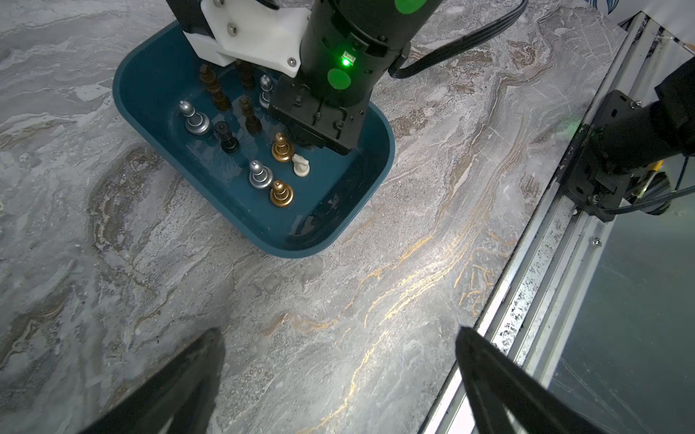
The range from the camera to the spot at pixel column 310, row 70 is 0.162 m.
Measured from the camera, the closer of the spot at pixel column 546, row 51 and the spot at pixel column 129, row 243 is the spot at pixel column 129, row 243.
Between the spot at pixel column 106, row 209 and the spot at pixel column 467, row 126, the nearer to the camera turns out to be the spot at pixel column 106, row 209.
